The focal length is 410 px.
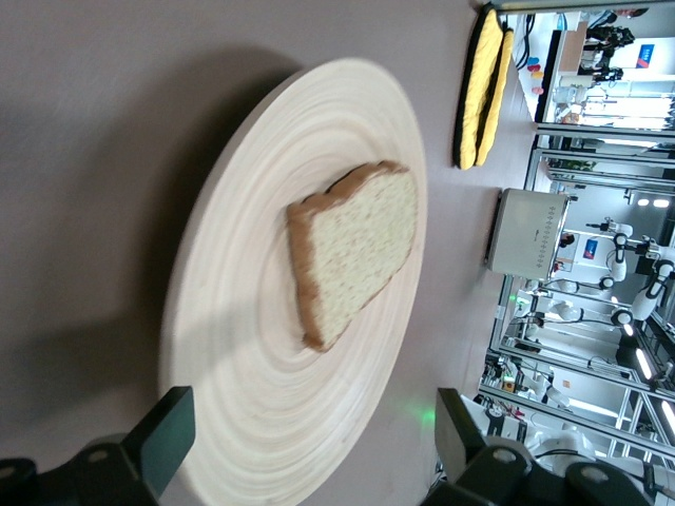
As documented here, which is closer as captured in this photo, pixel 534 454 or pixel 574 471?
pixel 574 471

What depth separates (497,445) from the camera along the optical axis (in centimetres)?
11.2

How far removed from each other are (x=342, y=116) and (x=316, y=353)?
0.592 feet

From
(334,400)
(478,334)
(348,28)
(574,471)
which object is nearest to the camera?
(574,471)

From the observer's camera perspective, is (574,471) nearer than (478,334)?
Yes

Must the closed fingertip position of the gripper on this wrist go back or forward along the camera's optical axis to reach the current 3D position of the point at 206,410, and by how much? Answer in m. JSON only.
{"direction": "forward", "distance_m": 0.039}

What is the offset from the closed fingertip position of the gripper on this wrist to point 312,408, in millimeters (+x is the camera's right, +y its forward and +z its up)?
(-12, 155, -56)

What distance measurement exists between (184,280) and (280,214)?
9.7cm

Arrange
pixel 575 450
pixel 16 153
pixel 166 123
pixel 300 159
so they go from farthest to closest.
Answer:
pixel 575 450
pixel 300 159
pixel 166 123
pixel 16 153

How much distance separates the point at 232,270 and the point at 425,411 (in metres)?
0.786

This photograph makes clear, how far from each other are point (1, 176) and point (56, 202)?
19 millimetres

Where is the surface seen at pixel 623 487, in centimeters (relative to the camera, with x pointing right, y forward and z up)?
(6.4, 9.2, -5.2)

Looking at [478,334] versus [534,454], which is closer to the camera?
[534,454]

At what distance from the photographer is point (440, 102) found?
1.736ft

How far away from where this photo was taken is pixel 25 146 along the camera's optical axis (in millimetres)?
139

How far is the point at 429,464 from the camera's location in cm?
107.9

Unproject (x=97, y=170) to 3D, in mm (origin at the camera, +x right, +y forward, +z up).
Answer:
(-97, 162, 35)

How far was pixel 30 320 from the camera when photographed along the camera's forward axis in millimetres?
152

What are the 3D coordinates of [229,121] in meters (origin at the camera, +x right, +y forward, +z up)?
(-0.060, 0.219, 0.073)

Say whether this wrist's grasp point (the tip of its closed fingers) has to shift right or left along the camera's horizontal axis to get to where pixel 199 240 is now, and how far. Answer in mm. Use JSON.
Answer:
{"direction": "left", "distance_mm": 46}

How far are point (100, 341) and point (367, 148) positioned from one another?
0.215 meters

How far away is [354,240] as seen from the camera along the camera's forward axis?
300mm

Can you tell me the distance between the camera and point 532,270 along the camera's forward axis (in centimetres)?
114.2

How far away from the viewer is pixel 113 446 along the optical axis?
0.357ft

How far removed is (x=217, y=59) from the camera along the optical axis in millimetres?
203

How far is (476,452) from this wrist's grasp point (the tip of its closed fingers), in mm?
71

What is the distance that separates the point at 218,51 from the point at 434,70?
0.350 meters
